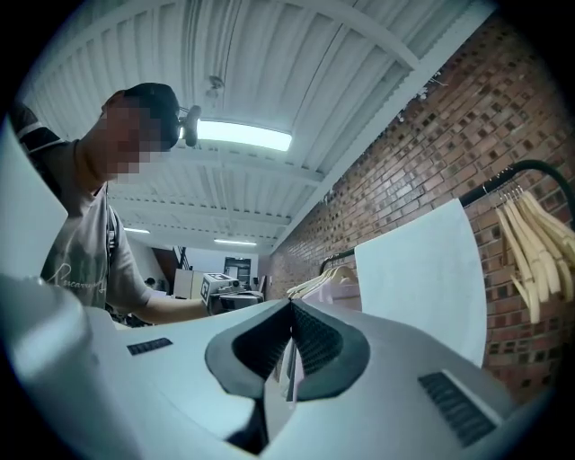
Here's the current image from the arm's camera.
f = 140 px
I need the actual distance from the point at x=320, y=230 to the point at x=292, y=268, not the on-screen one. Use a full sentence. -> The vector from the point at x=320, y=230 to the point at x=292, y=268 has a length of 1.13m.
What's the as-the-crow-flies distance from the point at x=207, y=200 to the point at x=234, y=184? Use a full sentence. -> The actual distance between the point at x=207, y=200 and the point at x=234, y=184 is close to 0.86m.
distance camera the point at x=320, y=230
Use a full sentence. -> The estimated depth of the point at x=320, y=230 from the camera is 1.71m.
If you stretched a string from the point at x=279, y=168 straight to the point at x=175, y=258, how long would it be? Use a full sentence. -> In the real scene, the point at x=279, y=168 and the point at x=175, y=258 are separated by 7.02m, point to point.
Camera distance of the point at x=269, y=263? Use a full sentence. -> The image puts the point at x=269, y=263 at a depth of 4.56m.
